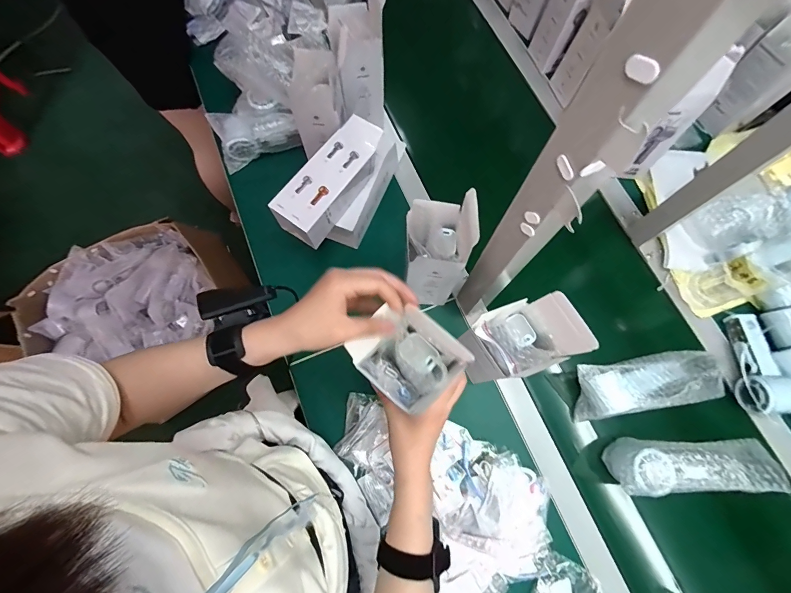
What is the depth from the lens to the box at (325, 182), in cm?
55.8
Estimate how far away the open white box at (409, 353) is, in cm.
36.1
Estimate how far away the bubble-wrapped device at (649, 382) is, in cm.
54.4
